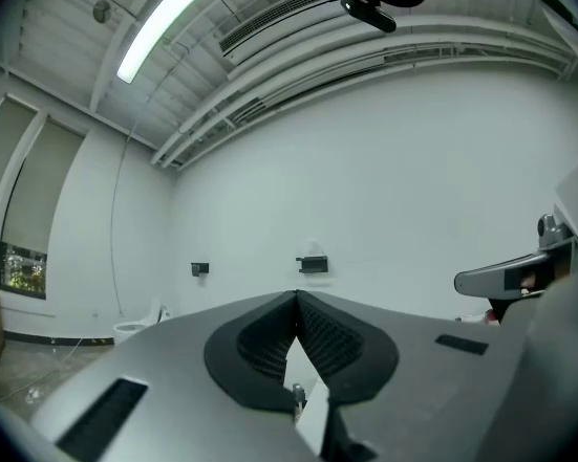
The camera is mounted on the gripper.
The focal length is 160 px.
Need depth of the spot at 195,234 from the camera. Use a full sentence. The distance between the lens and the spot at 195,234 is 1.71 metres.
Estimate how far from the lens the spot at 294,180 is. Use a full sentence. The estimated depth of the spot at 294,180 from the camera is 1.17 metres.
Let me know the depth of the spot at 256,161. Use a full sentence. By my estimate, the spot at 256,161 is 1.42 metres from the camera.
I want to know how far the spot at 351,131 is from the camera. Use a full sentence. Relative to the camera, the spot at 351,131 sits at a depth of 1.00 metres.
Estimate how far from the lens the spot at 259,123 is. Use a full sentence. Seen from the camera, the spot at 259,123 lies at a depth of 1.54 metres.
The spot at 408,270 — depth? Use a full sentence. The camera is separated from the spot at 408,270 by 0.72 metres.
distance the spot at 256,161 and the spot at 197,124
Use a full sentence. The straight-line distance between the spot at 256,161 and the spot at 197,124 is 1.10 metres.
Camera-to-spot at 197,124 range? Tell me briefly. The spot at 197,124 is at a depth of 1.60 metres.
